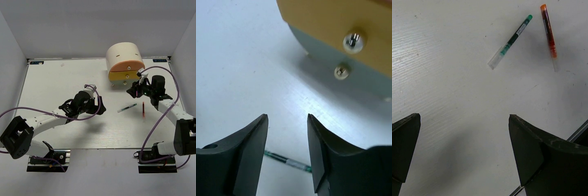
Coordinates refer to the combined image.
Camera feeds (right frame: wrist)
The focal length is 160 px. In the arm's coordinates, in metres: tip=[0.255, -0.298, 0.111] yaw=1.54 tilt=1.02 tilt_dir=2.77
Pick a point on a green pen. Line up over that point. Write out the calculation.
Green pen: at (510, 40)
Spot straight below the gripper: (434, 113)
Error right in the picture ≈ 0.134 m
Error up in the picture ≈ 0.129 m
Picture right, in the arm's axes = (cos(yaw), sin(yaw)) = (cos(1.54), sin(1.54)) = (0.031, 1.000)
Picture up, in the arm's axes = (-sin(yaw), cos(yaw)) = (-1.000, 0.031)
Move = error right × picture right + error up × picture up = 0.134 × (0.031, 1.000) + 0.129 × (-1.000, 0.031) = (-0.125, 0.138) m
Goal = tip + move = (0.255, -0.298) + (-0.125, 0.138) = (0.130, -0.160) m
Distance to move = √((-0.125)² + 0.138²) = 0.186 m
Lined up to begin with (within 0.02 m)? 0.186 ≥ 0.02, so no
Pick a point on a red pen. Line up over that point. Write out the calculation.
Red pen: at (548, 36)
Spot straight below the gripper: (434, 113)
Error right in the picture ≈ 0.240 m
Error up in the picture ≈ 0.160 m
Picture right, in the arm's axes = (cos(yaw), sin(yaw)) = (cos(1.54), sin(1.54)) = (0.031, 1.000)
Picture up, in the arm's axes = (-sin(yaw), cos(yaw)) = (-1.000, 0.031)
Move = error right × picture right + error up × picture up = 0.240 × (0.031, 1.000) + 0.160 × (-1.000, 0.031) = (-0.153, 0.245) m
Goal = tip + move = (0.255, -0.298) + (-0.153, 0.245) = (0.102, -0.053) m
Distance to move = √((-0.153)² + 0.245²) = 0.289 m
Lined up to begin with (within 0.02 m)? 0.289 ≥ 0.02, so no
